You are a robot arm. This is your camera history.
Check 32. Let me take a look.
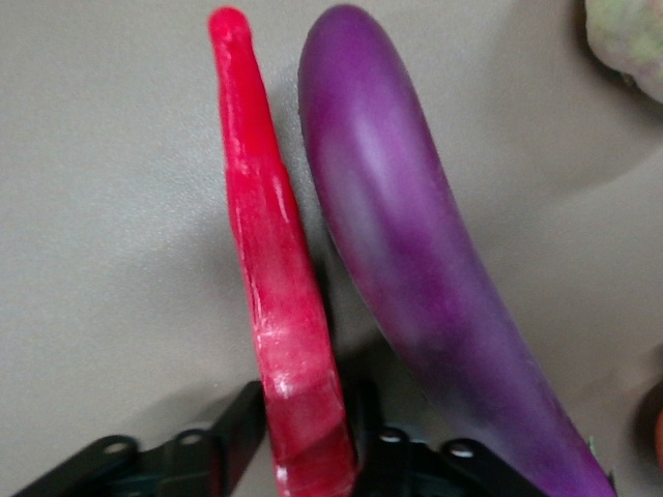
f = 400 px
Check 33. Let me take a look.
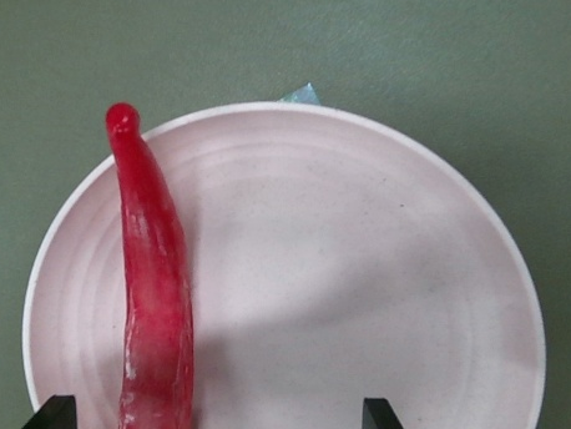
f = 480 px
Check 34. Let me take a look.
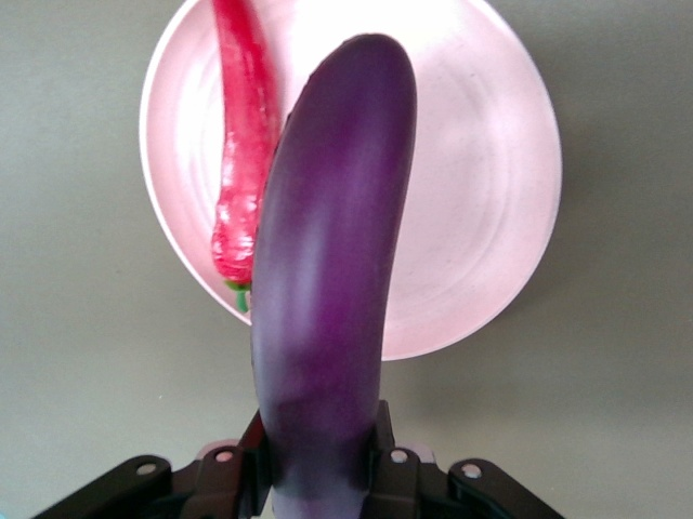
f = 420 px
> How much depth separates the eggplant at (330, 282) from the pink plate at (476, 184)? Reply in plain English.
From the camera, the pink plate at (476, 184) is more distant than the eggplant at (330, 282) by 4.0 in.
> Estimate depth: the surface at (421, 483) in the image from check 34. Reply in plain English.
The distance between the lens and the surface at (421, 483) in the image from check 34 is 4.3 in.
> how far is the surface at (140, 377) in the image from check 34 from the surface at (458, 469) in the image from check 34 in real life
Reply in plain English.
The segment joining the surface at (458, 469) in the image from check 34 and the surface at (140, 377) in the image from check 34 has a length of 12.2 in.
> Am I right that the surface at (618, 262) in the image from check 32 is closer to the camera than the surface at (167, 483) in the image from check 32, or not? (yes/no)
no
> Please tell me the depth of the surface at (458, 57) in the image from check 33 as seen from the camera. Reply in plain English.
The range from the camera to the surface at (458, 57) in the image from check 33 is 7.4 in.
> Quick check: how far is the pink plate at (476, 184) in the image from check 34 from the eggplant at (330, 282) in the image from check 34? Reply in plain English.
The direct distance between the pink plate at (476, 184) in the image from check 34 and the eggplant at (330, 282) in the image from check 34 works out to 4.9 in.
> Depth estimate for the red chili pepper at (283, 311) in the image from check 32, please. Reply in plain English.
The red chili pepper at (283, 311) in the image from check 32 is at a depth of 5.0 in.
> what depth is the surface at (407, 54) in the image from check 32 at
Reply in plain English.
The camera sees the surface at (407, 54) in the image from check 32 at a depth of 5.6 in.
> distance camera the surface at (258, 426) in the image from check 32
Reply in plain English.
The depth at the surface at (258, 426) in the image from check 32 is 5.9 in.
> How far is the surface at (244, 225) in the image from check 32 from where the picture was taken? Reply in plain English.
The depth of the surface at (244, 225) in the image from check 32 is 4.7 in.
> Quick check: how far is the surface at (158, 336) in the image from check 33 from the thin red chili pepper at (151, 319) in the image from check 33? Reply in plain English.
The segment joining the surface at (158, 336) in the image from check 33 and the thin red chili pepper at (151, 319) in the image from check 33 has a length of 0.3 in.
